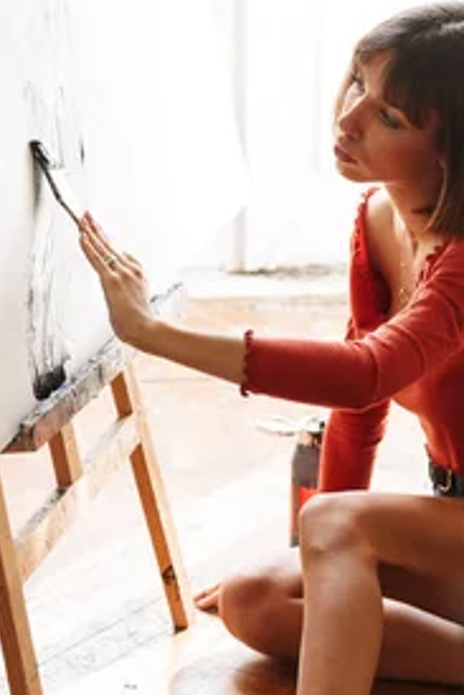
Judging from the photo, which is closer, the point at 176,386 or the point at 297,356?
the point at 297,356

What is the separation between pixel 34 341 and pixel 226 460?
134 centimetres

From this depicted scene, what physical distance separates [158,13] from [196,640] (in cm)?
83

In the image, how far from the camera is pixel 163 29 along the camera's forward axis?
2.45 meters

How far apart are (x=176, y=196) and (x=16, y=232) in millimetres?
654

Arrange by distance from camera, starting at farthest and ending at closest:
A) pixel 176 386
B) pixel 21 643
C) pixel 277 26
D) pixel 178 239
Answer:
pixel 277 26 > pixel 176 386 > pixel 178 239 > pixel 21 643

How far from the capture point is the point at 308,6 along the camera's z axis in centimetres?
443

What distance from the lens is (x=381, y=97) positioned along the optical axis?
1976mm

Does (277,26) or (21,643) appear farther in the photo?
(277,26)

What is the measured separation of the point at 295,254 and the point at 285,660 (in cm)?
232

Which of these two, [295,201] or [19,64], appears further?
[295,201]

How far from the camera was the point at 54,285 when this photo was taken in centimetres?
194

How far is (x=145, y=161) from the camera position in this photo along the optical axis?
2.31 meters

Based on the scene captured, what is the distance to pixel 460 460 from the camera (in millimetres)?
2111

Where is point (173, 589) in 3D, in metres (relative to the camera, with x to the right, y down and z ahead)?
(-0.08, 0.33, 2.45)

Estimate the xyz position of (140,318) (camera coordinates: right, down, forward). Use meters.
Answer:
(-0.09, -0.03, 1.88)

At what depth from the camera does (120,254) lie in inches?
76.1

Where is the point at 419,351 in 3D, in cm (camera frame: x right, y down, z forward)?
(19, 0, 187)

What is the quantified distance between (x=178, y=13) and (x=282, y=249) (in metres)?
2.04

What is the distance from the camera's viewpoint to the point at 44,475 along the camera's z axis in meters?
3.11

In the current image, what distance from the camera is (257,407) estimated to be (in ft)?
11.5

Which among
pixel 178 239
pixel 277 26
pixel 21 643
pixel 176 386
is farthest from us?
pixel 277 26

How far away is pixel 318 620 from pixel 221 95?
1020 millimetres
